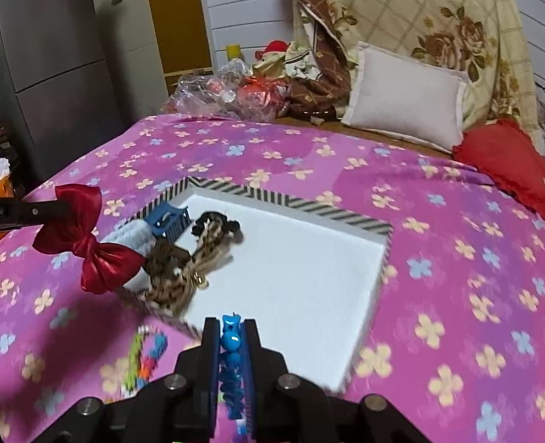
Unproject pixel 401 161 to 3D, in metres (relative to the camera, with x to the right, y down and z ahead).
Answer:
(0.284, -0.134, 0.557)

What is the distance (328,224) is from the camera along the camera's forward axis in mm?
376

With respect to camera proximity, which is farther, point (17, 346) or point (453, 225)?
point (453, 225)

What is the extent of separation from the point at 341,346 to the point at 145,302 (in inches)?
7.73

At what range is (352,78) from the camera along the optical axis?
35.11 inches

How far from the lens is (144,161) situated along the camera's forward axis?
622 mm

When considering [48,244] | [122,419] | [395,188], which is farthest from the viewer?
[395,188]

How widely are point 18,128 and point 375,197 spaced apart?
4.828 feet

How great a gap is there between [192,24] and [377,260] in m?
1.37

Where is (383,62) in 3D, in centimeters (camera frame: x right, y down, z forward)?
(41.4, -56.8, 83.1)

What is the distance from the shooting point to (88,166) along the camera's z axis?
0.65m

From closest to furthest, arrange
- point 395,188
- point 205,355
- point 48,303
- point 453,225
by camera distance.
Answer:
1. point 205,355
2. point 48,303
3. point 453,225
4. point 395,188

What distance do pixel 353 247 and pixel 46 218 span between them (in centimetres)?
33.6

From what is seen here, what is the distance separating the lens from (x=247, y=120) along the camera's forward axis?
89.0 cm

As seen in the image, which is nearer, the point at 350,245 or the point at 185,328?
the point at 185,328

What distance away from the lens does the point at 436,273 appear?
313 millimetres

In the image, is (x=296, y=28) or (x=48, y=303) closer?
(x=48, y=303)

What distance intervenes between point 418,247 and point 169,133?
69.6cm

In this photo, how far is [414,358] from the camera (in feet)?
0.74

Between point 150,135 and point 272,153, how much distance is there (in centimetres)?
39.1

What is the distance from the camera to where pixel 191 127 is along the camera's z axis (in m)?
0.80

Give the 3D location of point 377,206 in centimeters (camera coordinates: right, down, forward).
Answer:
(17.0, -2.7, 43.1)

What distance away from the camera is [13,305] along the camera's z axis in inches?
10.53
